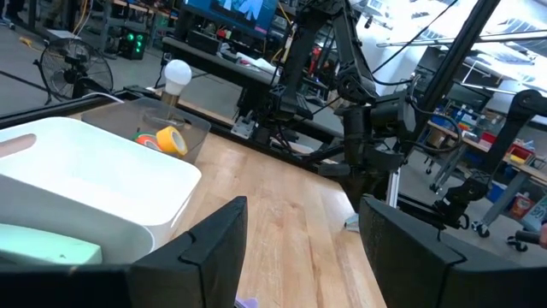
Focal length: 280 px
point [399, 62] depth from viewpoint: 441 centimeters
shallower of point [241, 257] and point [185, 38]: Point [241, 257]
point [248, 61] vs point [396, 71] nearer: Point [248, 61]
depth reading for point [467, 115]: 444 centimeters
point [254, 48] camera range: 139 centimeters
